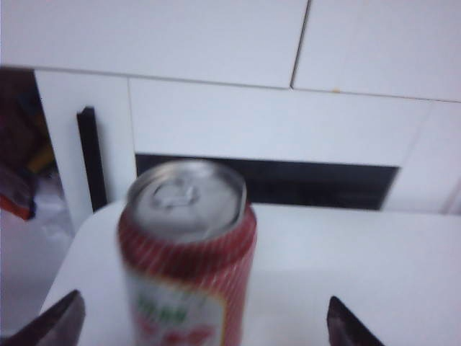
- Sighting down the gripper, is the can located at (187,252) within 5 cm of that line?
[A] No
[B] Yes
- [B]
- How far does the hand have to reach forward to get level with the can located at (187,252)?
[A] 1.5 cm
[B] 3.3 cm
- [B]
